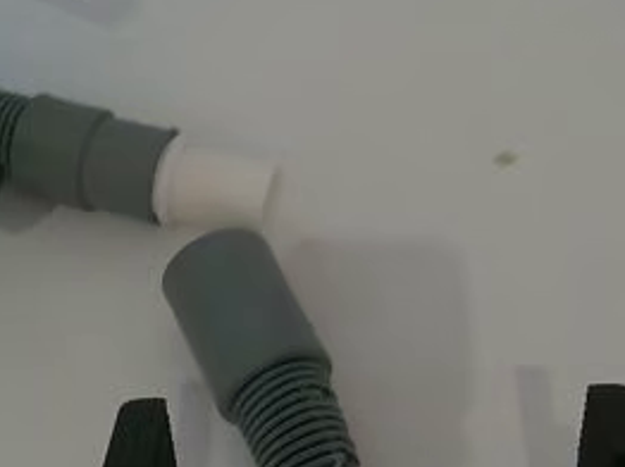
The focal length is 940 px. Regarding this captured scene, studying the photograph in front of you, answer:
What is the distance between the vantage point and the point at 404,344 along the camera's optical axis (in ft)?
0.69

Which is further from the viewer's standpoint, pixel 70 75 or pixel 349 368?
pixel 70 75

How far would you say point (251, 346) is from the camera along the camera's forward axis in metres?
0.18

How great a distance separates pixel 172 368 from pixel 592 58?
14.1 centimetres

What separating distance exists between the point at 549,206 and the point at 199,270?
89 millimetres

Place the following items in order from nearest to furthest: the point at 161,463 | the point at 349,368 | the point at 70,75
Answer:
the point at 161,463, the point at 349,368, the point at 70,75

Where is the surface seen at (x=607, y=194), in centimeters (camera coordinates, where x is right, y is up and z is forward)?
(7.3, 0.9, 23.1)

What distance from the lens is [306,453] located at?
17.0 centimetres

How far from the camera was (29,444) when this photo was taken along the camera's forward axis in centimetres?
20.0

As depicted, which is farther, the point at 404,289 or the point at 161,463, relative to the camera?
the point at 404,289

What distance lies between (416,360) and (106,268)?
0.252 feet

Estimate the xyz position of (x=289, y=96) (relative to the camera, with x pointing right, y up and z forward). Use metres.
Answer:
(-0.006, 0.036, 0.253)

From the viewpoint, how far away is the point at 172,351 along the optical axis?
0.693 ft

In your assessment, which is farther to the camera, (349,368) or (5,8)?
(5,8)

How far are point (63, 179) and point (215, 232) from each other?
4.3 cm

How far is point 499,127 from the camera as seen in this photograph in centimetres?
24.5

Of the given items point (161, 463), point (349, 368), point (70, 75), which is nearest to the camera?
point (161, 463)

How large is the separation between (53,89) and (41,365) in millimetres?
83

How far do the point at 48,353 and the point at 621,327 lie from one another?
0.13 m

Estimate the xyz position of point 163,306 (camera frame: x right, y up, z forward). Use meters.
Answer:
(-0.034, -0.017, 0.218)

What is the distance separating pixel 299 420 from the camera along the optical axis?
6.90 inches

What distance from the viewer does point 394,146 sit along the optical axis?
9.54 inches

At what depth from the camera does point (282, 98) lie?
9.95 inches
